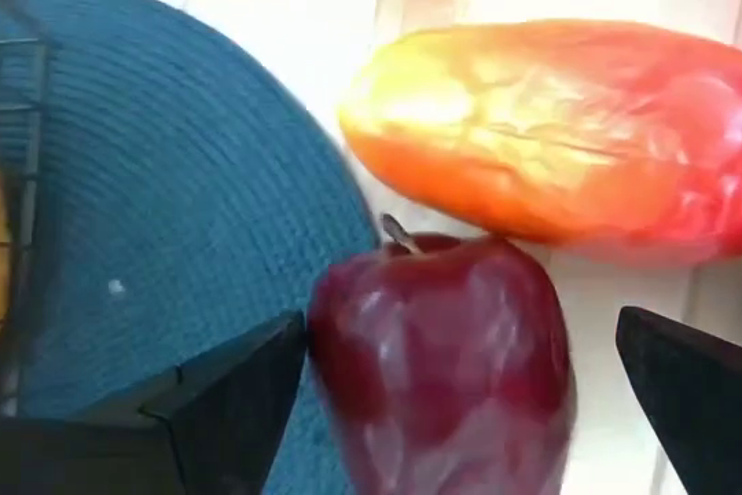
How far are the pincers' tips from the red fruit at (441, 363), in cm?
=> ~1.5cm
